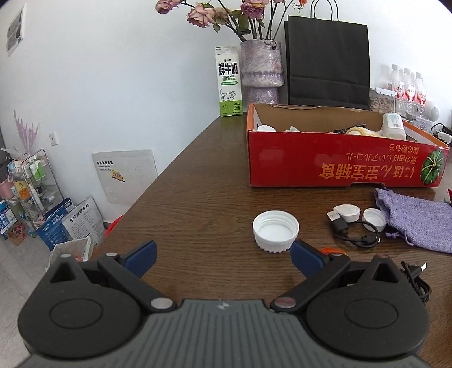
- How wide must the gripper open to fit around the large white cap, in m? Format: JSON
- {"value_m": 0.040}
- what is distance of the large white cap to the camera
I need it in m. Format: JSON
- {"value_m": 0.178}
- Give me the depth of the red cardboard box. I need it in m. Format: JSON
- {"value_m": 0.224}
- Let me know the depth of the black paper bag. I need it in m. Format: JSON
- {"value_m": 0.486}
